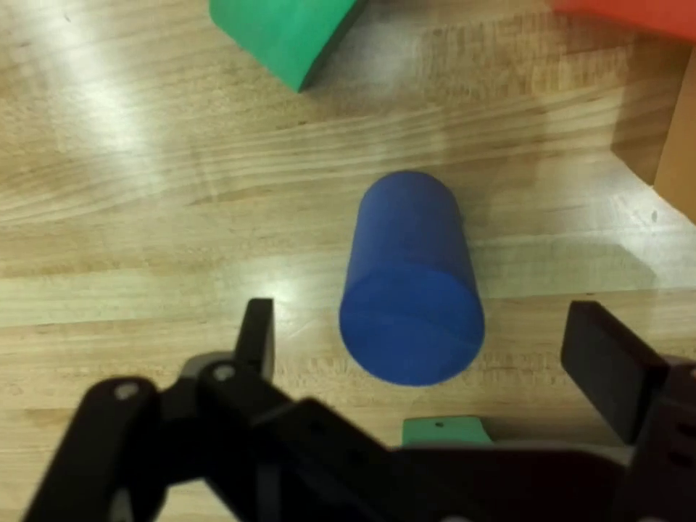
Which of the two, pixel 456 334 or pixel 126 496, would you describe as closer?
pixel 126 496

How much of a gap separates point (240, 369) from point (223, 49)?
12.7cm

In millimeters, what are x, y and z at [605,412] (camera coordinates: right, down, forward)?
(67, 39, 142)

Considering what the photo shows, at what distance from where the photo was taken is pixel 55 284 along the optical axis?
0.245 m

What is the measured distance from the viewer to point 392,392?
0.247 metres

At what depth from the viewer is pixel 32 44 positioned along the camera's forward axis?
19.7 cm

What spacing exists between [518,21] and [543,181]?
5.6 centimetres

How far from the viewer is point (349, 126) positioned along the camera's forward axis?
19.6 cm

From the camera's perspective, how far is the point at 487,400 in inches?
9.57

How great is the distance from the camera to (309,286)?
22.8cm

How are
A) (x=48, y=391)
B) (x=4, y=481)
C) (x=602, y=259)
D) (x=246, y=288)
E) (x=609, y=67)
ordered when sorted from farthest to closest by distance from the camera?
(x=4, y=481) → (x=48, y=391) → (x=246, y=288) → (x=602, y=259) → (x=609, y=67)

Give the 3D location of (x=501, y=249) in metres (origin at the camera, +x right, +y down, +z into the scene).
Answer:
(0.060, -0.004, 0.211)

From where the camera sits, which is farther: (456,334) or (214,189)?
(214,189)

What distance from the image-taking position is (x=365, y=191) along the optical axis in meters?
0.206

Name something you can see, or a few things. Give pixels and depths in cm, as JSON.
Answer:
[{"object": "blue cylinder", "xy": [409, 276], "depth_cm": 13.7}]

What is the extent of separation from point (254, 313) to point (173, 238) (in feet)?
0.331

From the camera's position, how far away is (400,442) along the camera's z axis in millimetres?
259

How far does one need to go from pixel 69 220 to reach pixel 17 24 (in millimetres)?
79
